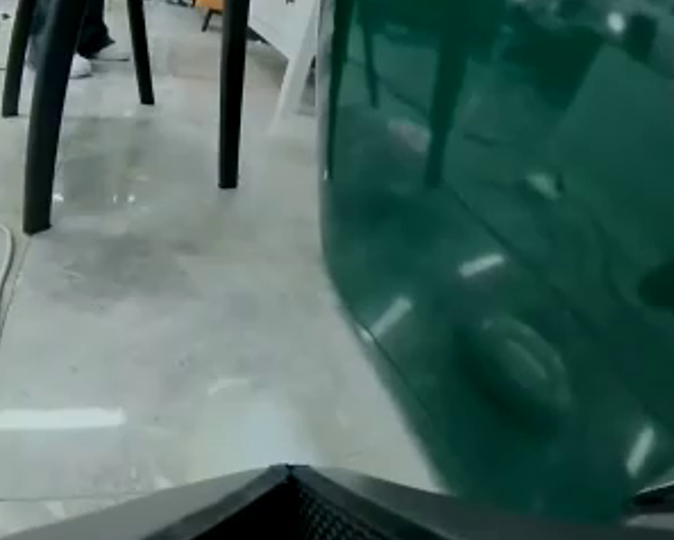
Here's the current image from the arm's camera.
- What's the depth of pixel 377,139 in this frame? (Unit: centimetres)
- 34.9 centimetres.
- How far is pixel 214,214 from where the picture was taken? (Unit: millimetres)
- 515 millimetres.
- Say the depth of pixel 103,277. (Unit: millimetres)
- 350 millimetres.
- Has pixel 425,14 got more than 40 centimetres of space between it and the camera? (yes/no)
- No.
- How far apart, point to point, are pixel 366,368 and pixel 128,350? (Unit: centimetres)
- 27.8 centimetres.
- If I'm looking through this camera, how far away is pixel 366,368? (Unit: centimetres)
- 41.6 centimetres.
